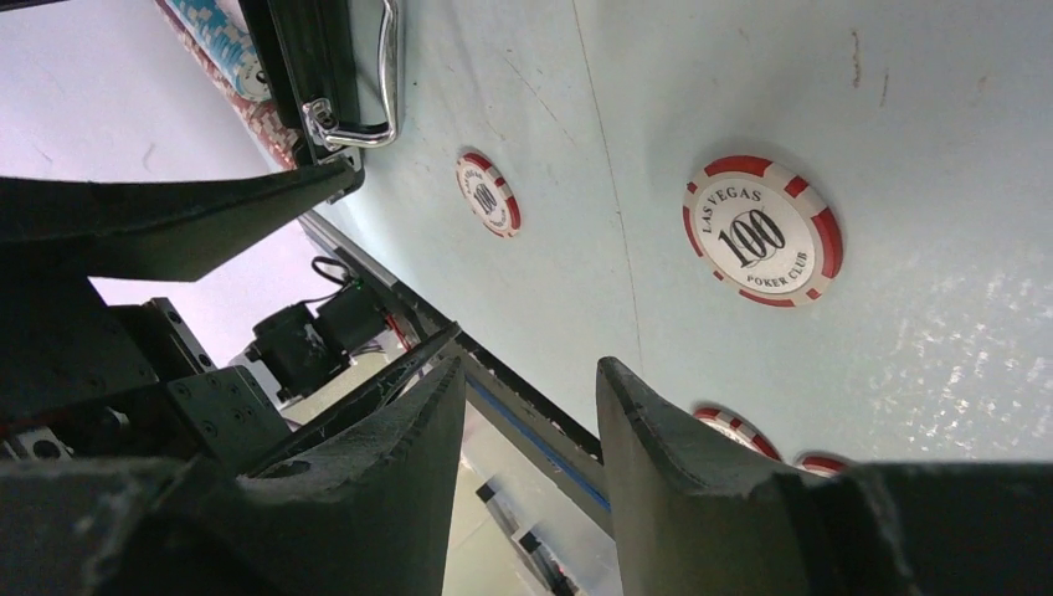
The camera depth at the silver handle is 26 centimetres.
The camera depth at the red-and-white chip at (761, 229) is 12 centimetres.
The red-and-white chip at (761, 229) has a width of 4 centimetres.
